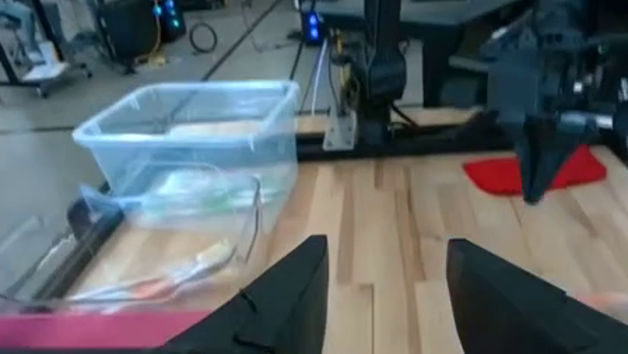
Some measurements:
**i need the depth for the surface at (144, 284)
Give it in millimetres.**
521 millimetres or so.

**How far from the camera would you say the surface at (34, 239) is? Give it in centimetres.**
About 52.2 centimetres from the camera.

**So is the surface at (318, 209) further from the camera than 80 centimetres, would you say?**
No.

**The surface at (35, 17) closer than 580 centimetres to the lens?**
Yes.

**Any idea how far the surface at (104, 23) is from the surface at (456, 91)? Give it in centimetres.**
Around 432.4 centimetres.

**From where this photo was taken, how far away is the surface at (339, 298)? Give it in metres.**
Its depth is about 0.479 metres.

